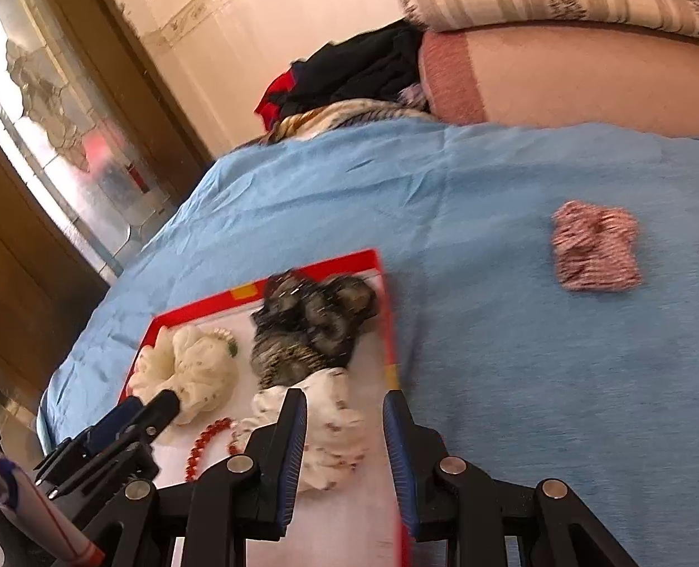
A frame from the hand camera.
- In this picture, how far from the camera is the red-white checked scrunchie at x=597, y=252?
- 21.3 centimeters, roughly.
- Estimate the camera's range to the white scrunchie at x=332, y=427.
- The camera is 16.0 centimeters from the white scrunchie at x=332, y=427.
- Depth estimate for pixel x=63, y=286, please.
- I'd estimate 72.6 centimeters.
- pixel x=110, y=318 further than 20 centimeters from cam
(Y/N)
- Y
